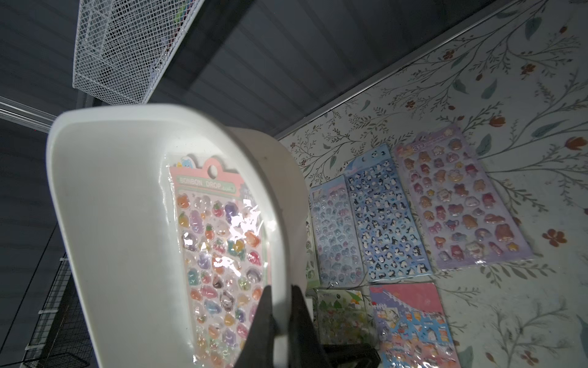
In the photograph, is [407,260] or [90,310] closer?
[90,310]

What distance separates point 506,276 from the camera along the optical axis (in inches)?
9.72

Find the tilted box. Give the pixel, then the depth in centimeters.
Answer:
[111, 207], 14.0 centimeters

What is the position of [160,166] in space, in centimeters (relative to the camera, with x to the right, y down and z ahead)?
(-9.3, -1.0, 15.5)

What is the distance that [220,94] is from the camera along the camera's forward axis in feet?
1.768

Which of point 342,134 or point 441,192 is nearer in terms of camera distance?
point 441,192

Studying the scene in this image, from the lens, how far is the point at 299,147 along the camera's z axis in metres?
0.578

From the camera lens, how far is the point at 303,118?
2.001 feet

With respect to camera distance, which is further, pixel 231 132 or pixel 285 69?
pixel 285 69

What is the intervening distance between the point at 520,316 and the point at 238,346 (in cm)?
31.0

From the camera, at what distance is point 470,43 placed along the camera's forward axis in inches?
13.48

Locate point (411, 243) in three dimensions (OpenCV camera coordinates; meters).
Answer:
(0.200, 0.093, 0.324)

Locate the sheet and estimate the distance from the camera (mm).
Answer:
(216, 242), 153 mm

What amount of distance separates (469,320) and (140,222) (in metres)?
0.381

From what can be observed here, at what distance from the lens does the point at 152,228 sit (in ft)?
0.538

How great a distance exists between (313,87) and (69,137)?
487 mm

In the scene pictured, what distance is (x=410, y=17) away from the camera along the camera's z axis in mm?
370

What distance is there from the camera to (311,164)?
526 millimetres

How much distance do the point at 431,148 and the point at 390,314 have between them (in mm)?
254
